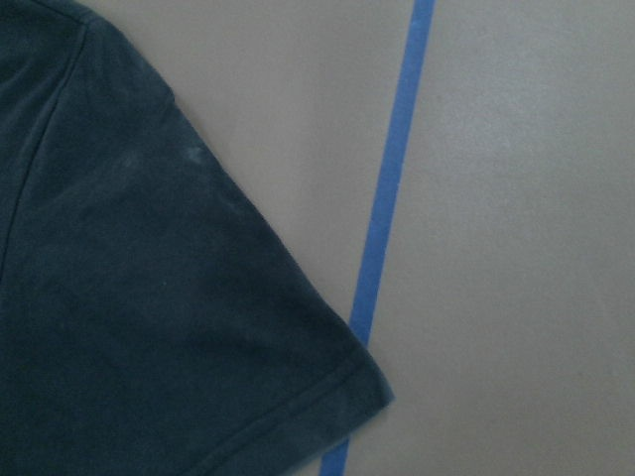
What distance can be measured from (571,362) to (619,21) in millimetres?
156

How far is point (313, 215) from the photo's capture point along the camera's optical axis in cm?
21.2

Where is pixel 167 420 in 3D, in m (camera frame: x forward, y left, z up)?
(0.201, 0.066, -0.081)

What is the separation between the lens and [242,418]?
195 mm

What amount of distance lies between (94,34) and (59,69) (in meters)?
0.03

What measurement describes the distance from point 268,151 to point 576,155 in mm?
138

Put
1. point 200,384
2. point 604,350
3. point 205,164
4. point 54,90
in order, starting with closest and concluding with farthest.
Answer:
point 604,350 < point 200,384 < point 205,164 < point 54,90

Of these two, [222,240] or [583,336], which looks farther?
[222,240]

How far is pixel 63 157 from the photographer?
235 mm

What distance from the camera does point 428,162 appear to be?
0.21 m

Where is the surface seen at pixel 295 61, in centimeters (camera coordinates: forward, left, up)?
(23.2, 1.2, 8.8)

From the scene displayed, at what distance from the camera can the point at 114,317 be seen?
0.22 metres

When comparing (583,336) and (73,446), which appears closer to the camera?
(583,336)

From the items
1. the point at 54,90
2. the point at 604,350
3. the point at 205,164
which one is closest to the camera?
the point at 604,350

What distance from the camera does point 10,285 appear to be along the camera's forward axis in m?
0.22

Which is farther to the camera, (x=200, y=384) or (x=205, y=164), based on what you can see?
(x=205, y=164)

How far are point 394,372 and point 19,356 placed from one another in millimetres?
172

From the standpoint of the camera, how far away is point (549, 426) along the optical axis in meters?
0.18

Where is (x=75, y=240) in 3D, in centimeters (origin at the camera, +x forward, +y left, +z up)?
(22.6, 12.0, -0.2)

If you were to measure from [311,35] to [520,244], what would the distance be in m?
0.14

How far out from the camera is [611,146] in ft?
0.64

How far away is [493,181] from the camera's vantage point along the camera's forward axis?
0.659ft

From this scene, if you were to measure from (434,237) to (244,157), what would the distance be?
3.88 inches
